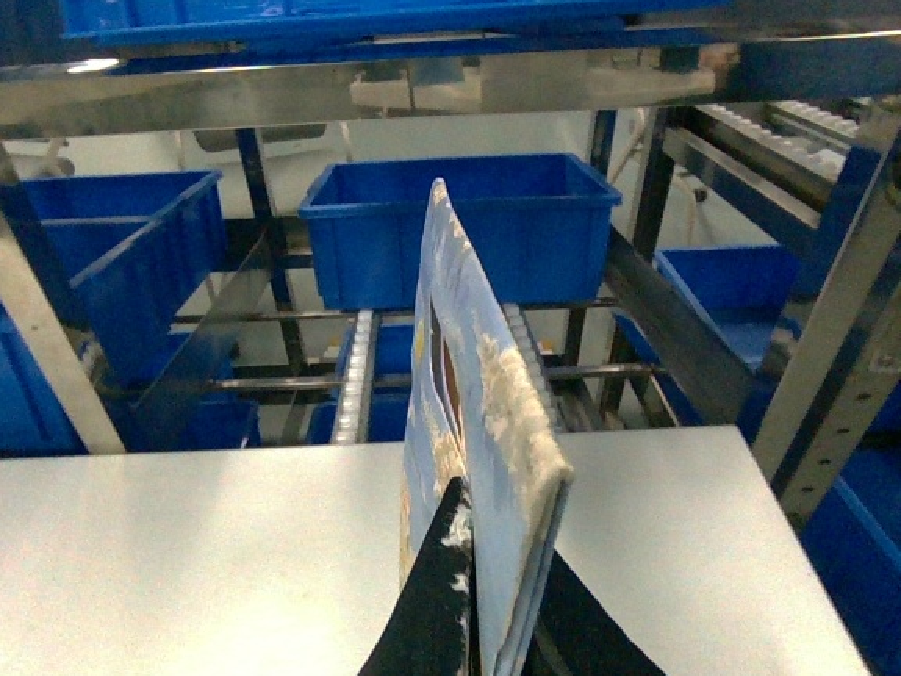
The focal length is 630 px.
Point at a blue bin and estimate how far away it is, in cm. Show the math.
Position in the image: (559, 258)
Endpoints: (309, 236), (609, 226)
Size in pixels = √((609 - 309)² + (236 - 226)²) = 300 px
Actual size ≈ 45.3 cm
Depth = focal length · actual size / size in pixels = 630 · 45.3 / 300 = 95.1 cm
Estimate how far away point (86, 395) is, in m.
0.587
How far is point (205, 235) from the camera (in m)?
1.029
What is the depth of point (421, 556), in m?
0.076
